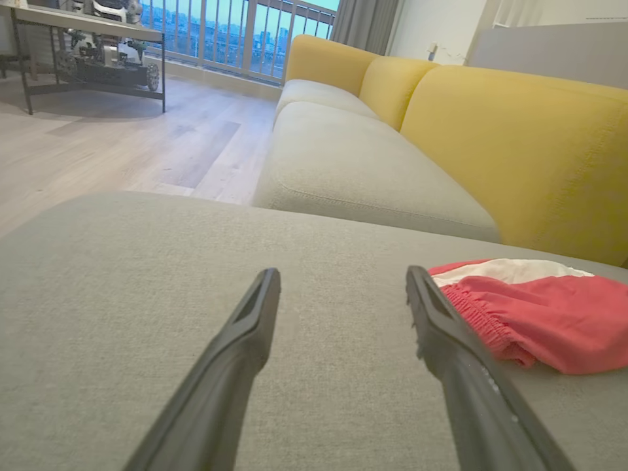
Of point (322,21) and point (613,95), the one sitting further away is point (322,21).
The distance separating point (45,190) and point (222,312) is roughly 1.17 m.
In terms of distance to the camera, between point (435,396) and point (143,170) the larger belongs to point (143,170).
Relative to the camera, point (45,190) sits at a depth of 1.09 m.
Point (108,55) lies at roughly 2.48 m from the camera.
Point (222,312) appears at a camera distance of 0.26 m.
